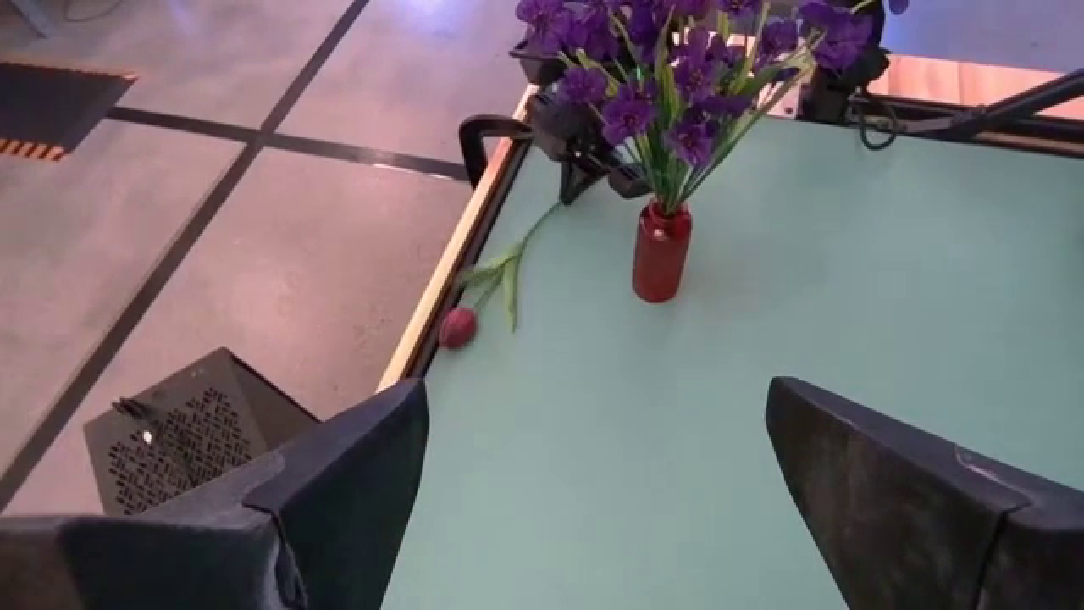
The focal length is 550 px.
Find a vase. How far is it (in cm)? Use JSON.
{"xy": [664, 231], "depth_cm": 51.5}
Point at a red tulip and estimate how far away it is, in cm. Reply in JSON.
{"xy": [461, 322], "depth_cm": 58.3}
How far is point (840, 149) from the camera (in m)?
0.694
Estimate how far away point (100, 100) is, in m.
2.240
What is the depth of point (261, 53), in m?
2.338
